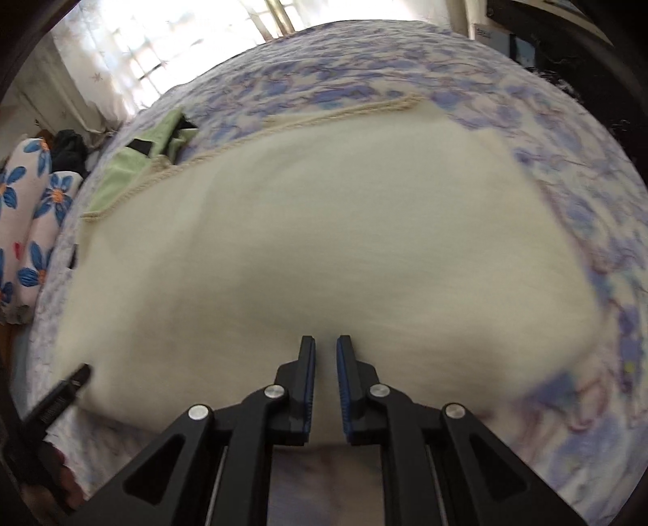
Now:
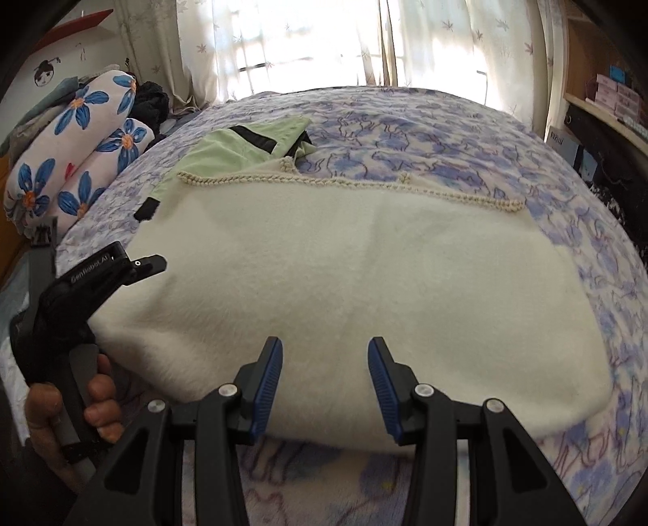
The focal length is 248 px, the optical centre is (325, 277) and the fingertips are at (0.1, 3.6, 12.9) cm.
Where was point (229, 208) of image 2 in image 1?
[118, 230]
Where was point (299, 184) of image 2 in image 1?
[163, 180]
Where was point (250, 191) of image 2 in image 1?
[132, 205]
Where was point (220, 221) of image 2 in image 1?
[118, 246]
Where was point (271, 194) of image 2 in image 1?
[145, 201]
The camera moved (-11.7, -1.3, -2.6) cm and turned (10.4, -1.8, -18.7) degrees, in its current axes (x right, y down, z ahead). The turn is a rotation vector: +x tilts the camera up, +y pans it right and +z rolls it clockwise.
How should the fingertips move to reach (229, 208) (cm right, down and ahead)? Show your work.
Match in image 1: (118, 230)
Lens distortion: too large to triangulate
Depth ~ 29.0 cm
Right of the camera ~ -12.2 cm
Down from the camera ~ -8.9 cm
From the fingertips = (right, down, depth) - fingertips = (-12.2, -8.9, 29.0) - (0.1, 3.6, 12.9) = (-12.3, -12.5, 16.1) cm
Between the fingers? no
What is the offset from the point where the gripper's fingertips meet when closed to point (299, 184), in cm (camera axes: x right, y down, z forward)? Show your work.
Match in image 1: (163, 180)
Lens distortion: too large to triangulate
Depth ~ 30.5 cm
Right of the camera ~ -3.3 cm
Down from the camera ~ -12.2 cm
From the fingertips = (right, down, depth) - fingertips = (-3.3, -12.2, 30.5) - (0.1, 3.6, 12.9) = (-3.4, -15.8, 17.6) cm
Between the fingers? no
